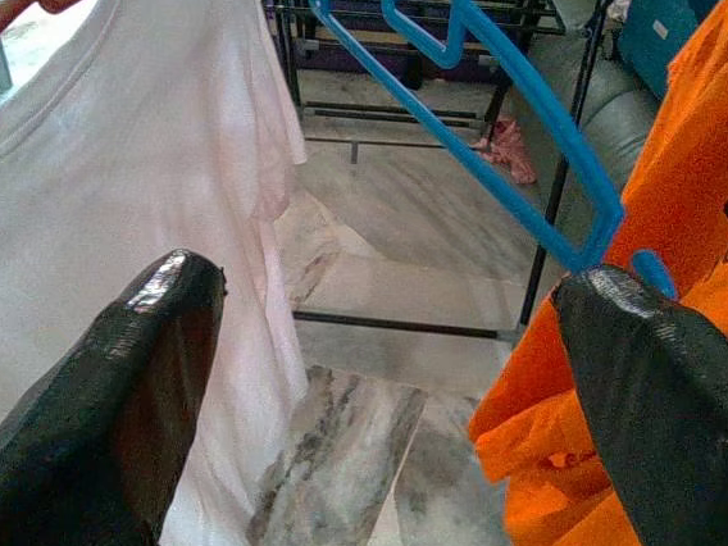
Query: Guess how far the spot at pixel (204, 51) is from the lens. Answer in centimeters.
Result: Around 36.3cm.
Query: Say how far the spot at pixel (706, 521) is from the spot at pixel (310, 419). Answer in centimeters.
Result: The distance is about 83.4cm.
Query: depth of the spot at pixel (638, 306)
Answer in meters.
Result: That's 0.079m.
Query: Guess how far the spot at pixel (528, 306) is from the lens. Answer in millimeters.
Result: Depth: 965mm.
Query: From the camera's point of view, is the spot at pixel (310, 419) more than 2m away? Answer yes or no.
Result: no
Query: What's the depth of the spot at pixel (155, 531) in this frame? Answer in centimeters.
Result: Maybe 7.6cm.
